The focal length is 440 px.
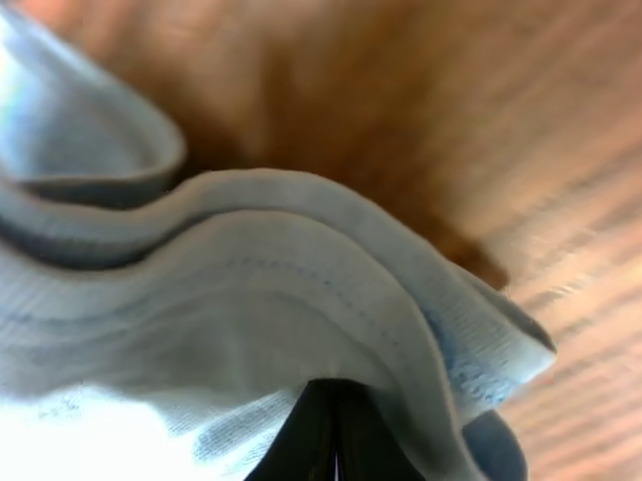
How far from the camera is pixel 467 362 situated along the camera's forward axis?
7.8 centimetres

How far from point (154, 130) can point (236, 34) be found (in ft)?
0.069

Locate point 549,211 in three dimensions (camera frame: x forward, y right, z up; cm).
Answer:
(7.4, 4.0, 0.5)

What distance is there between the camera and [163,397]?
0.089 m

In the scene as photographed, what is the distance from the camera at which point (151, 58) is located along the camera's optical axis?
7.1cm

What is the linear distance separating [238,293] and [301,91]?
3.6cm

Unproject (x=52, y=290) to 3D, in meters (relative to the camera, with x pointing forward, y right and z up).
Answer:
(0.073, -0.044, -0.008)

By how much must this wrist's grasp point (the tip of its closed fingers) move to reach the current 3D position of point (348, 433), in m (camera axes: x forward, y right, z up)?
(-0.029, 0.001, 0.005)

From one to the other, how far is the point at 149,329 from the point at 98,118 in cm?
3.8

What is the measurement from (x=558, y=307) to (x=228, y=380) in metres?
0.066

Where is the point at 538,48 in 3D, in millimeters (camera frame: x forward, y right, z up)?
(64, 33, 29)

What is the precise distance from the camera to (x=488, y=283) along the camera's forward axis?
0.081 metres

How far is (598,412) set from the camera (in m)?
0.091

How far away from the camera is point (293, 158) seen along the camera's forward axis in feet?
0.249

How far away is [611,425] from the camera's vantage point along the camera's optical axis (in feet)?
0.302

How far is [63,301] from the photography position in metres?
0.074

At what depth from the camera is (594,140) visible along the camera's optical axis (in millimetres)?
68

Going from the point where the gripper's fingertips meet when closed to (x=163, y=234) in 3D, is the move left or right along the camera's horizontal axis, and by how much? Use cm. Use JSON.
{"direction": "left", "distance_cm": 2.9}

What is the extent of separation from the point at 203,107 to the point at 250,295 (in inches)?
1.32

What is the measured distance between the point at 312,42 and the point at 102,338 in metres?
0.064

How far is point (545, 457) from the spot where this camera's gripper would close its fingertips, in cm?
5.1
